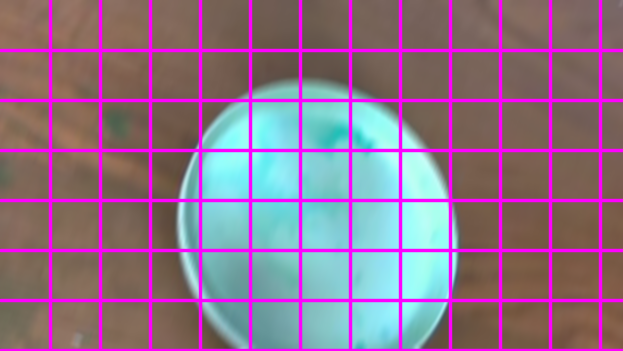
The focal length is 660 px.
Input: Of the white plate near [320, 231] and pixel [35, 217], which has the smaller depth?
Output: Pixel [35, 217] is nearer the lens.
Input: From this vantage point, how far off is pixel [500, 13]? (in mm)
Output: 582 mm, roughly.
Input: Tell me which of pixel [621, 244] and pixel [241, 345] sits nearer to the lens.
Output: The closer one is pixel [241, 345].
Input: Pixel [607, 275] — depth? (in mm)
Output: Close to 522 mm.
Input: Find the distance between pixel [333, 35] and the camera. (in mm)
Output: It's roughly 501 mm from the lens.
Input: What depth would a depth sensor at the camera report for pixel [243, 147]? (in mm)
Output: I'd estimate 414 mm.
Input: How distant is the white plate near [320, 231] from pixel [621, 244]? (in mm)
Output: Just about 262 mm.
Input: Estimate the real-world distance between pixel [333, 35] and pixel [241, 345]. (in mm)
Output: Straight line: 248 mm.
